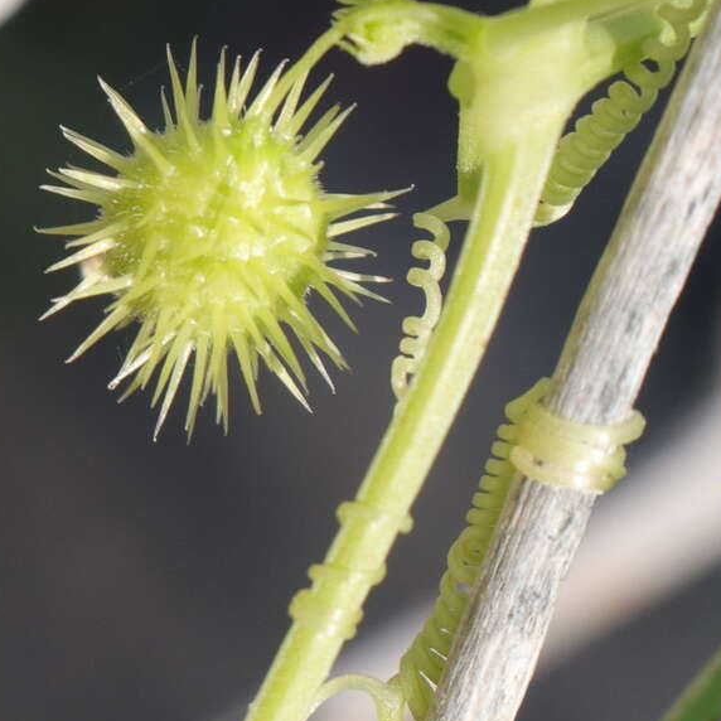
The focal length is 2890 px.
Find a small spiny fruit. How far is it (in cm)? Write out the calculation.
Position in the image: (216, 236)
Edge pixels: (188, 426), (250, 57)
Span in pixels = √((250 - 188)² + (426 - 57)²) = 374 px
Physical span ≈ 1.9 cm
Depth = focal length × physical span / span in pixels = 2890 × 1.9 / 374 = 14.7 cm
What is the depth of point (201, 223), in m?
0.147
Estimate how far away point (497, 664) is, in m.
0.148
